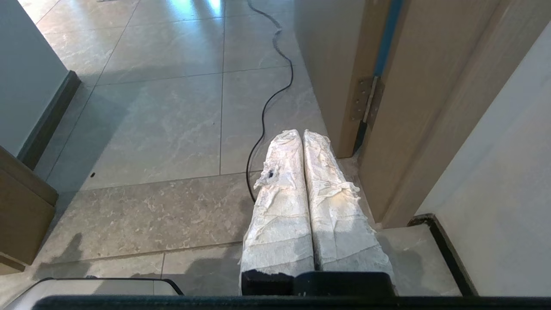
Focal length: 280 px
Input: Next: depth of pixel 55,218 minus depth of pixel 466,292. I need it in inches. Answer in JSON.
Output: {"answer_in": 6.4}
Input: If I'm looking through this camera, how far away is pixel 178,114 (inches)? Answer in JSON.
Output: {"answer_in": 45.5}
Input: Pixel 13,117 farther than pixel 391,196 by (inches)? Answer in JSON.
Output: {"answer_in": 9.9}
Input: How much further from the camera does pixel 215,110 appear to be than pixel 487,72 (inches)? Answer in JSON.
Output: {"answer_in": 29.3}
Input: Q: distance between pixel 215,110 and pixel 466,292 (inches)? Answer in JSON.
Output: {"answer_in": 40.4}
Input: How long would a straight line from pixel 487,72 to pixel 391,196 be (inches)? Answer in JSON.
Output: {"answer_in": 14.4}
